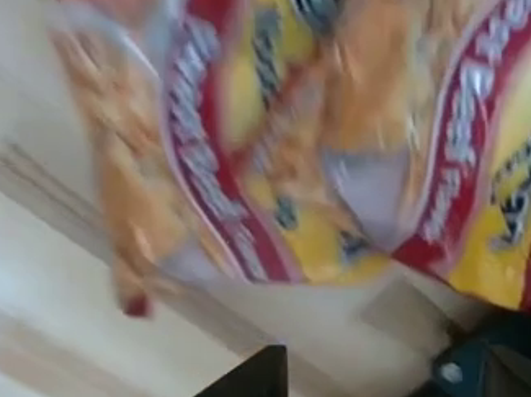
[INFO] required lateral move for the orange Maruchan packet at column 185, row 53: left
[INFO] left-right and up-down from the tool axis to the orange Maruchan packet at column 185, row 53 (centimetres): left: 5.6, then up: 6.4
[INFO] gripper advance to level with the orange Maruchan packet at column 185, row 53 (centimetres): 7.2
